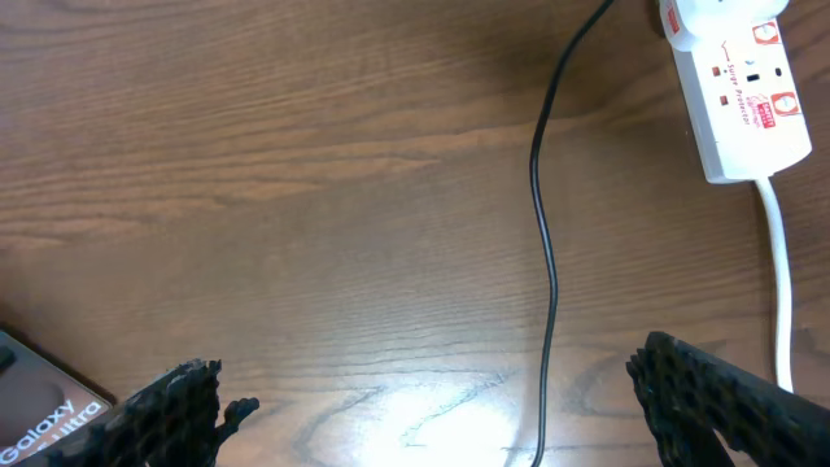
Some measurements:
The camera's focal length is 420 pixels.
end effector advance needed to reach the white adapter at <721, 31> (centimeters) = 24.2
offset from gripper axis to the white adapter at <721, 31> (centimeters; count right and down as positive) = (20.8, -7.7)
